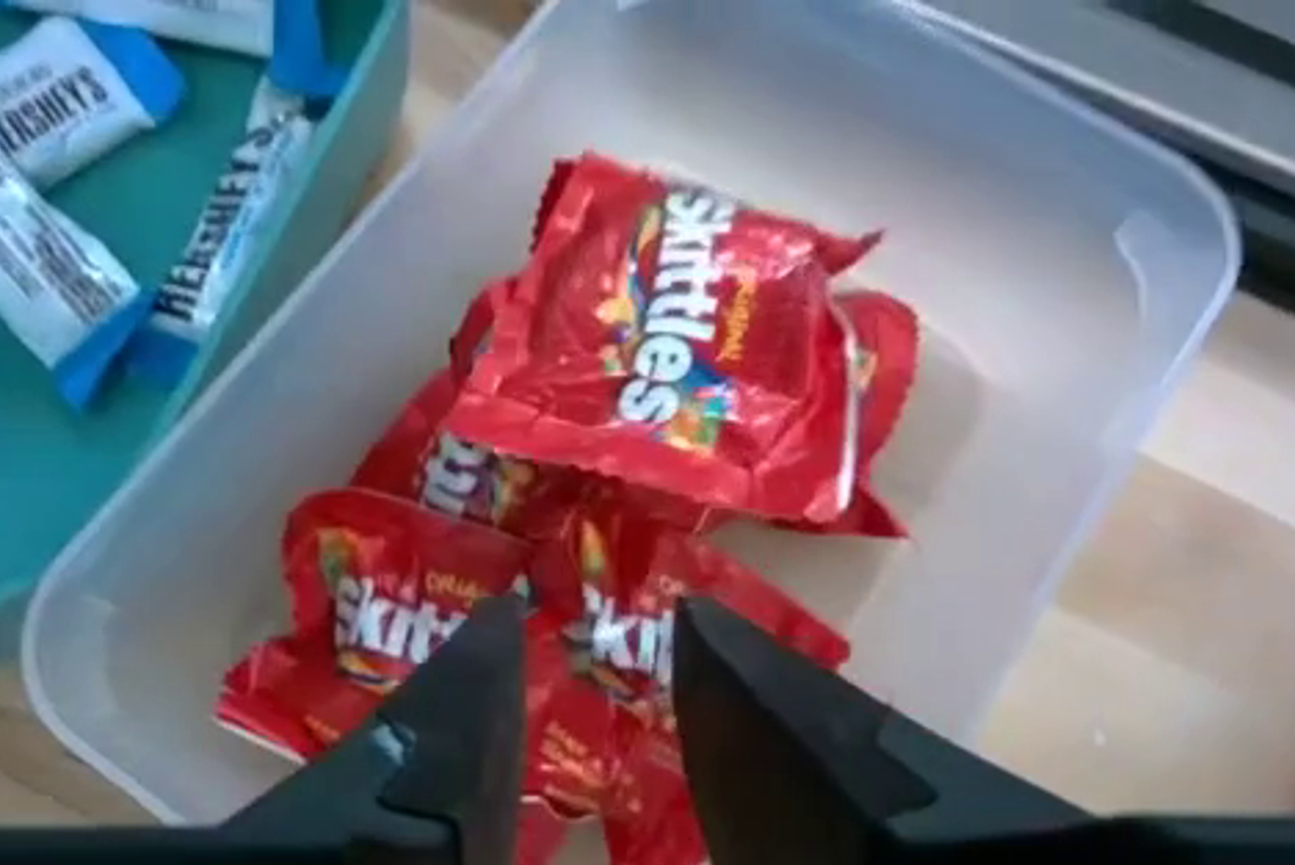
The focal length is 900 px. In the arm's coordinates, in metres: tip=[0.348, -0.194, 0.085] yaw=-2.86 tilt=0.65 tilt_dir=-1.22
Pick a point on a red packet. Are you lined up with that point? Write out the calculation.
Red packet: pixel (658, 377)
Going straight down, the gripper lands at: (607, 684)
Error right in the image ≈ 0.010 m
Error up in the image ≈ 0.054 m
Image right, in the arm's axes = (cos(yaw), sin(yaw)) = (cos(-2.86), sin(-2.86)) = (-0.961, -0.278)
Image up, in the arm's axes = (-sin(yaw), cos(yaw)) = (0.278, -0.961)
Move = error right × image right + error up × image up = 0.010 × (-0.961, -0.278) + 0.054 × (0.278, -0.961) = (0.005, -0.055) m
Goal = tip + move = (0.348, -0.194) + (0.005, -0.055) = (0.353, -0.249) m
Distance to move = √(0.005² + (-0.055)²) = 0.055 m
Lined up (within 0.02 m)? 0.055 ≥ 0.02, so no
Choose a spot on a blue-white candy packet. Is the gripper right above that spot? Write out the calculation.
Blue-white candy packet: pixel (252, 183)
Going straight down, the gripper lands at: (607, 684)
Error right in the image ≈ -0.079 m
Error up in the image ≈ 0.113 m
Image right, in the arm's axes = (cos(yaw), sin(yaw)) = (cos(-2.86), sin(-2.86)) = (-0.961, -0.278)
Image up, in the arm's axes = (-sin(yaw), cos(yaw)) = (0.278, -0.961)
Move = error right × image right + error up × image up = -0.079 × (-0.961, -0.278) + 0.113 × (0.278, -0.961) = (0.107, -0.087) m
Goal = tip + move = (0.348, -0.194) + (0.107, -0.087) = (0.455, -0.281) m
Distance to move = √(0.107² + (-0.087)²) = 0.138 m
Lined up (within 0.02 m)? 0.138 ≥ 0.02, so no
